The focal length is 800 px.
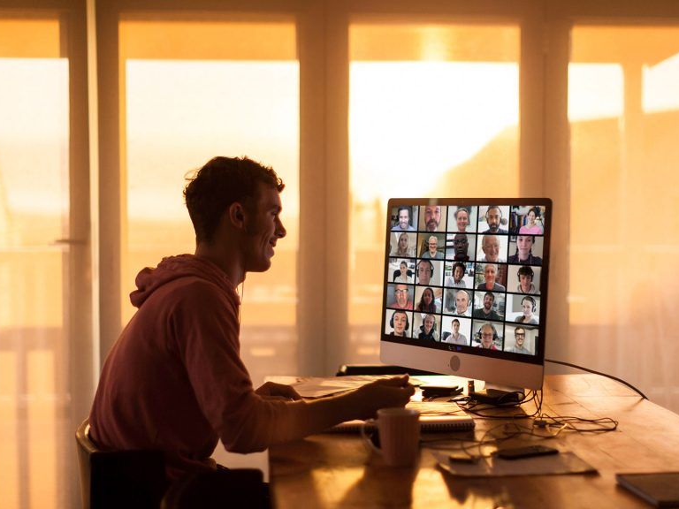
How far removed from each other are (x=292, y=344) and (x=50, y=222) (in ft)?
3.84

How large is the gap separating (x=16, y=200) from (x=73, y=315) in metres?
0.55

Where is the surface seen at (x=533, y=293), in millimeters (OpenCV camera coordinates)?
(454, 92, 1869)

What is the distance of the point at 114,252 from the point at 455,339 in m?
2.02

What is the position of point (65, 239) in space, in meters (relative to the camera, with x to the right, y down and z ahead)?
(-1.18, -0.07, 3.48)

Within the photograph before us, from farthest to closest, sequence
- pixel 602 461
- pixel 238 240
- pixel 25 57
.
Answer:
1. pixel 25 57
2. pixel 238 240
3. pixel 602 461

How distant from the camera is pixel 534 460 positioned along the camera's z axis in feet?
4.97

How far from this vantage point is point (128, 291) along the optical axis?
3607 millimetres

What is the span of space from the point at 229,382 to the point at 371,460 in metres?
0.32

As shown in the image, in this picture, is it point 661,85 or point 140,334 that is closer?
point 140,334

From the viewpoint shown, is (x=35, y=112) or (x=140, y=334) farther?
(x=35, y=112)

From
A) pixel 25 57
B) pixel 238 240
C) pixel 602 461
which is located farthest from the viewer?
pixel 25 57

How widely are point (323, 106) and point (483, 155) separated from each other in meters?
0.76

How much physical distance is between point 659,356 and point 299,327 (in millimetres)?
1669

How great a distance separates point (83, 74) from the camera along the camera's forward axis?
3474 mm

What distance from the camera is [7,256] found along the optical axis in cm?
348

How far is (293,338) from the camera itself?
3621 millimetres

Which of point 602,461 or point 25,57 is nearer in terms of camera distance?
point 602,461

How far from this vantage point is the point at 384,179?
360cm

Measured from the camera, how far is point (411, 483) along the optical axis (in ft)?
4.61

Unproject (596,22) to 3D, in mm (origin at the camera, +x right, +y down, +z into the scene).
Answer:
(1172, -1058, 3634)

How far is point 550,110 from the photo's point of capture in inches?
143

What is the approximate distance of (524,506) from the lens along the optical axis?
1.27m
